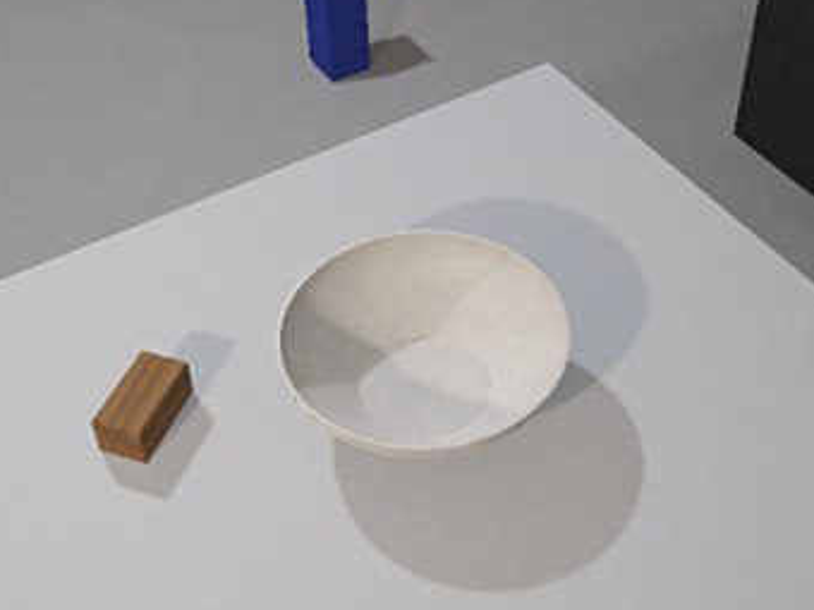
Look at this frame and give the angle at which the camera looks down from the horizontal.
47 degrees
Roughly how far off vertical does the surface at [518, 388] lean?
51 degrees
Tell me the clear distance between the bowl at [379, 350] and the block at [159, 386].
6 centimetres
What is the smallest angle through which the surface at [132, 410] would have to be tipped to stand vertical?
90 degrees
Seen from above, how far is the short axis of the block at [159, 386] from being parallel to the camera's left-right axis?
22 degrees
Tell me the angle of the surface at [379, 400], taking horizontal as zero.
1 degree
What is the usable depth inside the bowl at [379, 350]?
5 centimetres
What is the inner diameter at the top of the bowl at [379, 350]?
16 centimetres
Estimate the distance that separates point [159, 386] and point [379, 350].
13 centimetres
